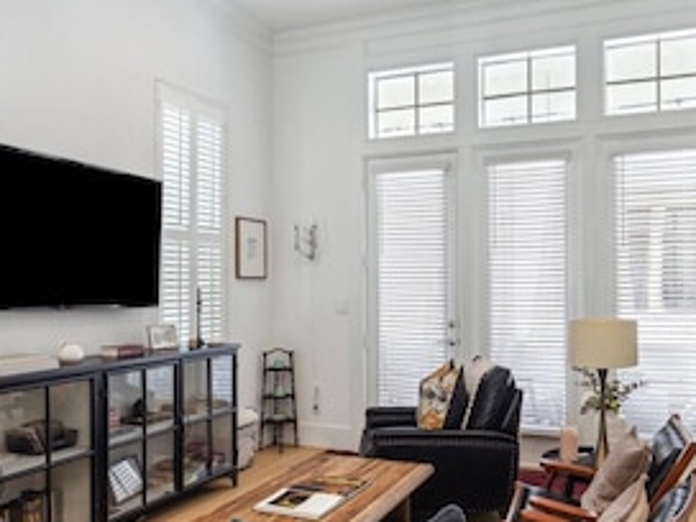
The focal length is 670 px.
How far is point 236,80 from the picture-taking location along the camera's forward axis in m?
5.30

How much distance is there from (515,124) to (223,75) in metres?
2.18

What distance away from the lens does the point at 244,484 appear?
4.61 m

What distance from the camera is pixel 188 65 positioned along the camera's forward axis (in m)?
4.81

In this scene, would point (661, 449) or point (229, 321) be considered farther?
point (229, 321)

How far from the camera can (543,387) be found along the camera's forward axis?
15.3 ft

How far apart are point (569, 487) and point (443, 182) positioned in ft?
8.57

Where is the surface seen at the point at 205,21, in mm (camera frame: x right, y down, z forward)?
(-968, -1690, 4976)

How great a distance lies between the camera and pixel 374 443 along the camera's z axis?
3.69 meters

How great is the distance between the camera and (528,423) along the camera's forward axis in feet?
15.4

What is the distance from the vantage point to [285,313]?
5.64 m

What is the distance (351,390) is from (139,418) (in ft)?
6.23

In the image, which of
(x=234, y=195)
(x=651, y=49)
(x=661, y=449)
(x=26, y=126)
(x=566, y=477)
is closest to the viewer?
(x=661, y=449)

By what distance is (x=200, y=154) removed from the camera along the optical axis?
4916 millimetres

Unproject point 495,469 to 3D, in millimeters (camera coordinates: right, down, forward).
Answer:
(813, 1131, 3543)

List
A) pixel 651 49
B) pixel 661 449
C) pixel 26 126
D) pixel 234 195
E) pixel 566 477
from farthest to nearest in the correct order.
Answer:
1. pixel 234 195
2. pixel 651 49
3. pixel 26 126
4. pixel 566 477
5. pixel 661 449

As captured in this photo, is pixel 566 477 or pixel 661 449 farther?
pixel 566 477

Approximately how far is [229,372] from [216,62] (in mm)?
2243

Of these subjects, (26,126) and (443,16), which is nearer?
(26,126)

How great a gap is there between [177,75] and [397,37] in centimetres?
168

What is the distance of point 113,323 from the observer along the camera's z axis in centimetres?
424

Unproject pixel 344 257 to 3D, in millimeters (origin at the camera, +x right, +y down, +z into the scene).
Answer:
(6, -22, 5406)

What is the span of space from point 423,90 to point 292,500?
3506mm
